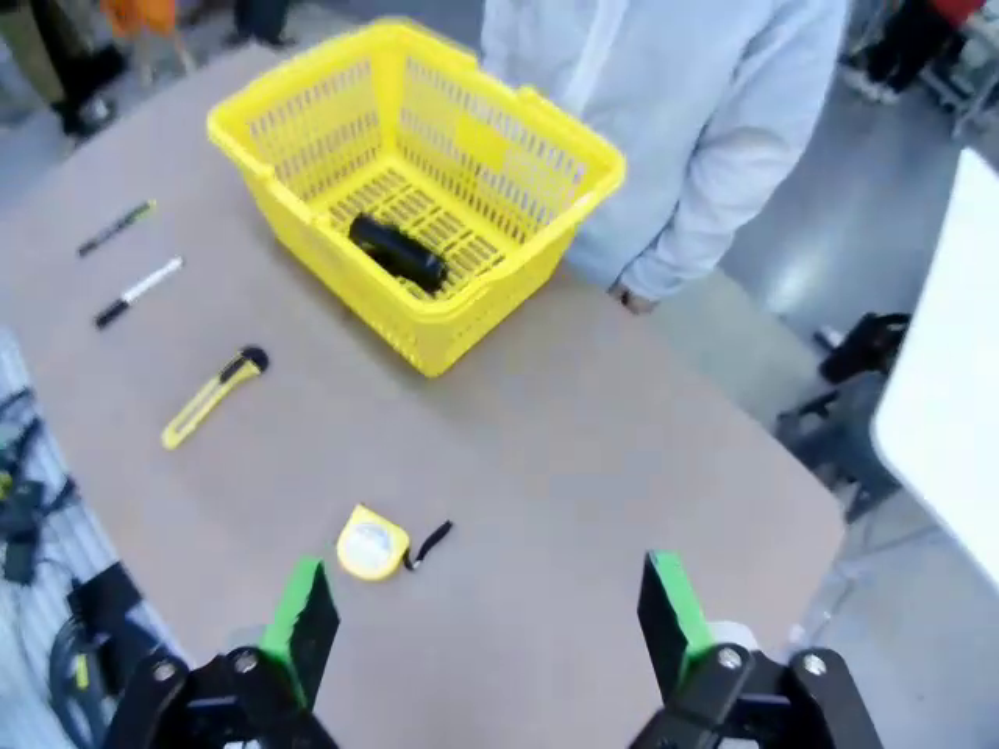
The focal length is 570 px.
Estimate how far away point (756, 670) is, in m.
0.089
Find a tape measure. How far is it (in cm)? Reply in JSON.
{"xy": [373, 546], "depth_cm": 48.3}
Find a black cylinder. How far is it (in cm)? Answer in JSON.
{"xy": [395, 253], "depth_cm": 58.9}
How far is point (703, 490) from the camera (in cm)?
56.3
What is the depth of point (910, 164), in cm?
248.7
